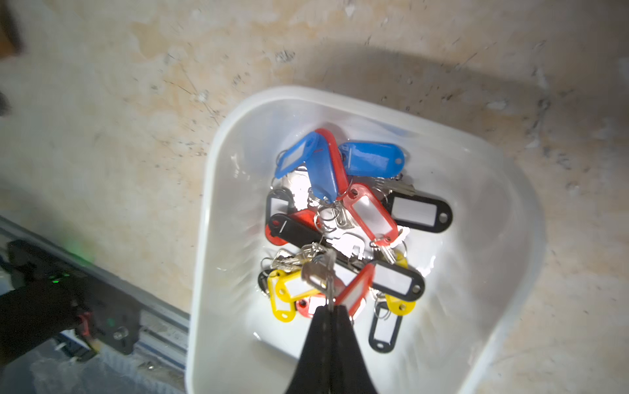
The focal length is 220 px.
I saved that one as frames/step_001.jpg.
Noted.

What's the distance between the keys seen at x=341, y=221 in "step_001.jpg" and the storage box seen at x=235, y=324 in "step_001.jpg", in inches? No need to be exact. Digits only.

5

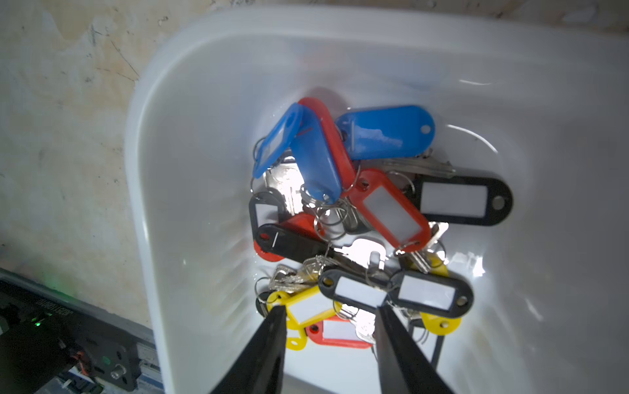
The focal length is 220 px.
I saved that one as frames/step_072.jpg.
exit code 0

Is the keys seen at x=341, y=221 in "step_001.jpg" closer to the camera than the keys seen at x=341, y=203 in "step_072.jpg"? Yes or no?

no

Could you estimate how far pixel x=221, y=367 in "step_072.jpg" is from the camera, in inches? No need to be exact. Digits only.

6

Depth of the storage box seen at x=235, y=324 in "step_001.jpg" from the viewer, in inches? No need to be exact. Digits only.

8

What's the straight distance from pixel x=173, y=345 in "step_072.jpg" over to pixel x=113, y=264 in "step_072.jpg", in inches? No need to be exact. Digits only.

6

